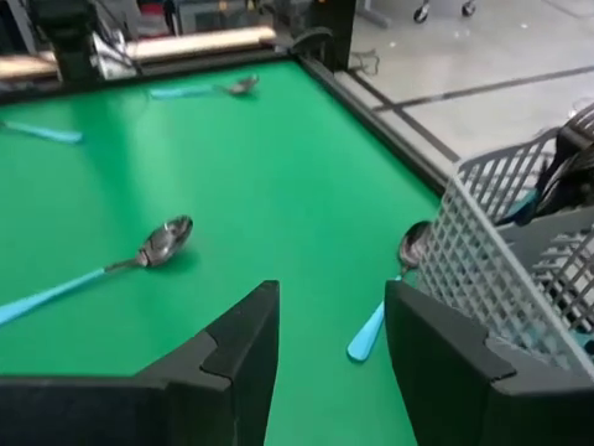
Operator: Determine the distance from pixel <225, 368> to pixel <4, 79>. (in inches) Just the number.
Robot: 29.4
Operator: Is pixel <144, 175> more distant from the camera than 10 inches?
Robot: Yes.
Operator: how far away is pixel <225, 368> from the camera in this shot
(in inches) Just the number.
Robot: 2.4
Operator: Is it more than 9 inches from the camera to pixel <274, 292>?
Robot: No.
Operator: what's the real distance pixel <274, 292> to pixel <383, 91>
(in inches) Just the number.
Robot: 105.8
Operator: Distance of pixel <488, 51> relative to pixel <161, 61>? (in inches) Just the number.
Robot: 124.4
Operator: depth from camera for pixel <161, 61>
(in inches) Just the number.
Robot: 27.4
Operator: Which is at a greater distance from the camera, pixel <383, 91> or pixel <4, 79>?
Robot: pixel <383, 91>
